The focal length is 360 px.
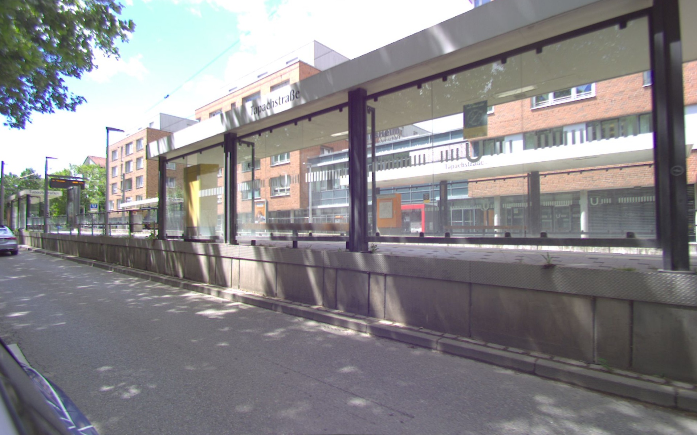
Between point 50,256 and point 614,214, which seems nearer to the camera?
point 614,214

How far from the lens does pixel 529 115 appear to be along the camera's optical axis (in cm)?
382

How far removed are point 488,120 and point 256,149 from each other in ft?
21.0

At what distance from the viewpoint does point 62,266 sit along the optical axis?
516 inches

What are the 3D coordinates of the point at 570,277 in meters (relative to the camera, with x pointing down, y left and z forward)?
(0.58, -2.19, 3.49)

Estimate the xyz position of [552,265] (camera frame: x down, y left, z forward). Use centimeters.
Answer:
(47, -209, 362)

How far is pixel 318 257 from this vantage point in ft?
18.9

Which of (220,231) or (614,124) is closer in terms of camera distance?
(614,124)

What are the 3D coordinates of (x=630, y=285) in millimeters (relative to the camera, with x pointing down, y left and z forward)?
(591, -2521, 3180)

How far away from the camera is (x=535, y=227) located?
12.8ft

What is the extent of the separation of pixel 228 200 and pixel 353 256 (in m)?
3.61

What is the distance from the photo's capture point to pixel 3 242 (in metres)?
16.4

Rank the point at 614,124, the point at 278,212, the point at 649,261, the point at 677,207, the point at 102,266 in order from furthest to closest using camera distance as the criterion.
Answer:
the point at 102,266
the point at 278,212
the point at 649,261
the point at 614,124
the point at 677,207

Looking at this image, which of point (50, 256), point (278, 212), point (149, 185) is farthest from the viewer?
point (149, 185)

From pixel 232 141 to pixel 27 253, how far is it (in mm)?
19477

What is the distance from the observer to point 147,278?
9331mm

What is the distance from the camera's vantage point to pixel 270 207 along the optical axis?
6.89 metres

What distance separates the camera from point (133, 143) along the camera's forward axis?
56305 mm

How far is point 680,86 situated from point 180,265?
938 centimetres

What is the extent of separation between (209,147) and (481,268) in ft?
21.8

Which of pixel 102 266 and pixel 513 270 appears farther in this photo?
pixel 102 266

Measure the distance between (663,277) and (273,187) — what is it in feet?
18.3

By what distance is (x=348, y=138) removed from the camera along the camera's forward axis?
5548 millimetres
